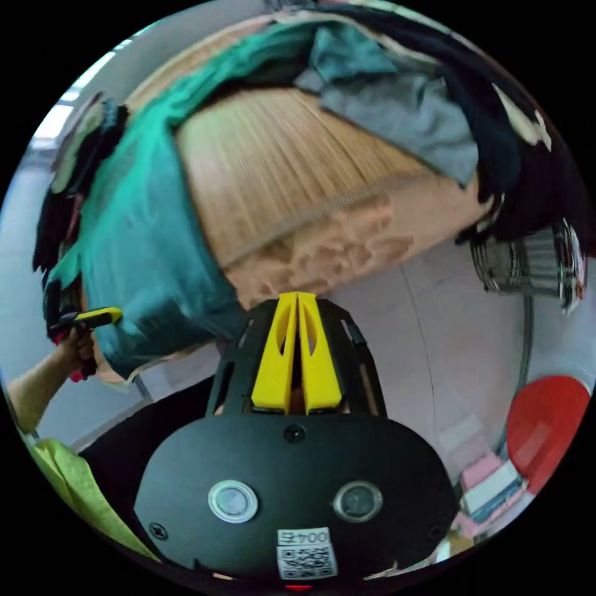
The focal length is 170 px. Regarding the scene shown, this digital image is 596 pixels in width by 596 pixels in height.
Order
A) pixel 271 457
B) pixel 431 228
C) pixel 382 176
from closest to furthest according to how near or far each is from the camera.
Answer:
1. pixel 271 457
2. pixel 382 176
3. pixel 431 228

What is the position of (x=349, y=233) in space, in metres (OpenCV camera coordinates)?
(0.052, -0.075, 0.175)

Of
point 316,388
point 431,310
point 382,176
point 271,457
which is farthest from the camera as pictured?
point 431,310

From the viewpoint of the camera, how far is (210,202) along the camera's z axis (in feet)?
0.56

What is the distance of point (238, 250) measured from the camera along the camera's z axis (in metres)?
0.17

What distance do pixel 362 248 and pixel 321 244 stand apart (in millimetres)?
58

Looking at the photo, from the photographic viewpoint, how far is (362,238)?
0.18 metres

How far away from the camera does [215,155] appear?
16.0 cm

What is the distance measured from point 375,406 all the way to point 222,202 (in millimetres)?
225

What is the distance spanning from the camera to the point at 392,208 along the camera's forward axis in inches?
6.08

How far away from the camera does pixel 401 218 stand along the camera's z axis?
0.17 m

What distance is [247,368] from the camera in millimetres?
69

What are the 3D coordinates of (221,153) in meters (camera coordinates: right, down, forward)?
(-0.101, -0.189, 0.159)

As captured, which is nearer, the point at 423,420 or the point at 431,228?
the point at 431,228

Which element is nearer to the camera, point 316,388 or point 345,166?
point 316,388

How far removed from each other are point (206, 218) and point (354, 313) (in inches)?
25.95

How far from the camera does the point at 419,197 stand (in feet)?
0.47

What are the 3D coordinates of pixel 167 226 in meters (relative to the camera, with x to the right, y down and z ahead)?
(-0.179, -0.101, 0.180)

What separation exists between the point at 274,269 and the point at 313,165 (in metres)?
0.12

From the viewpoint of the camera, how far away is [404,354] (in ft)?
2.29

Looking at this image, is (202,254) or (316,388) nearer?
(316,388)

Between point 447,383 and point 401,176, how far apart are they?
105.3 centimetres

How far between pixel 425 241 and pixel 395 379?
28.97 inches
